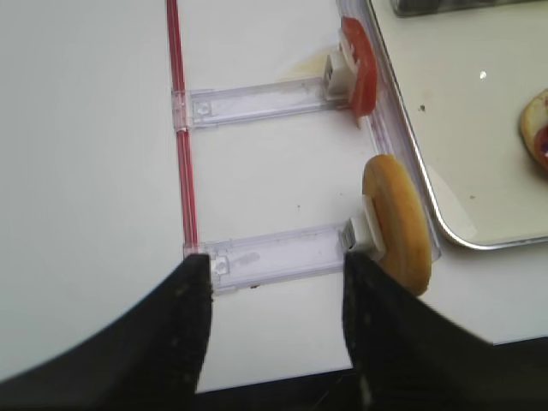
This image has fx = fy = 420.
[request] Is it a move to the right to line the TCP up with the red strip at pixel (x=183, y=137)? Yes or no?
[reply] No
[request] I want to know how far the red strip at pixel (x=183, y=137) is from the camera. (in centimetres)
[reply] Approximately 36.0 centimetres
